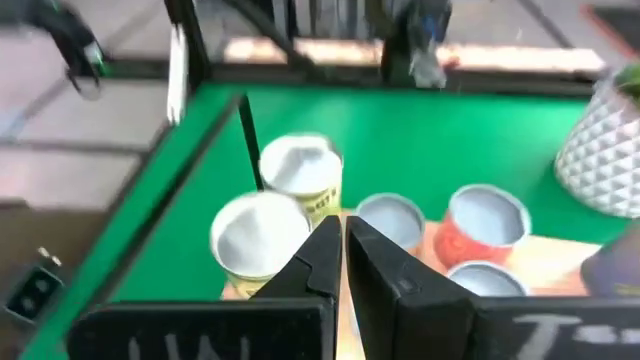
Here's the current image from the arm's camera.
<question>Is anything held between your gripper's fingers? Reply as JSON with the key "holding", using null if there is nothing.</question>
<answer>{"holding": null}</answer>
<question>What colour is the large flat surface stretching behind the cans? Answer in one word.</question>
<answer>Green</answer>
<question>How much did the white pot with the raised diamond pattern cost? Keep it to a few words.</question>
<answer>Can't tell from the photo.</answer>
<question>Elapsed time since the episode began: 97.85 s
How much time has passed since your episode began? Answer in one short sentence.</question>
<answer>97.85 s have passed since the episode began.</answer>
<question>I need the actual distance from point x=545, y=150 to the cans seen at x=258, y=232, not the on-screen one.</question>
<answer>447mm</answer>
